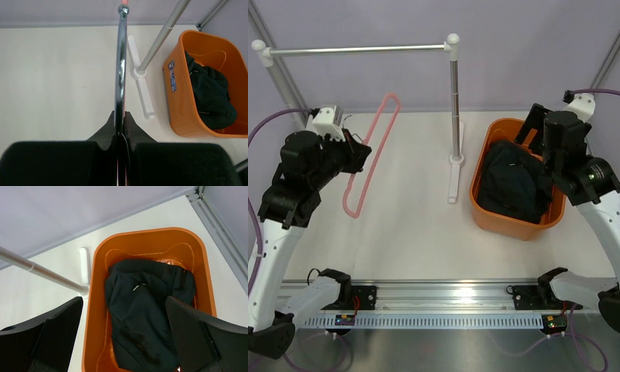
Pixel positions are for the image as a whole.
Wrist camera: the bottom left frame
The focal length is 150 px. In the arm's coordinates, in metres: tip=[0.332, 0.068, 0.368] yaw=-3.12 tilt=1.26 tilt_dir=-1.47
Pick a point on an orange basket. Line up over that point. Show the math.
Orange basket: at (155, 236)
Spot straight below the gripper: (151, 324)
Offset right in the image ~ 0.031 m
Offset up in the image ~ 0.220 m
Image right, in the arm's axes = (cos(yaw), sin(yaw)) = (cos(-3.12), sin(-3.12)) = (-1.000, -0.022)
Image up, in the arm's axes = (-sin(yaw), cos(yaw)) = (0.022, -1.000)
Move = offset right * image right + offset up * image up = 0.031 * (-1.000, -0.022) + 0.220 * (0.022, -1.000) = (-0.026, -0.221) m
Target = tip + move = (0.332, 0.068) + (-0.026, -0.221) = (0.306, -0.153) m
Length of the move = sqrt((-0.026)**2 + (-0.221)**2) = 0.223 m
Lined up before moving (within 0.02 m)? 0.223 >= 0.02, so no
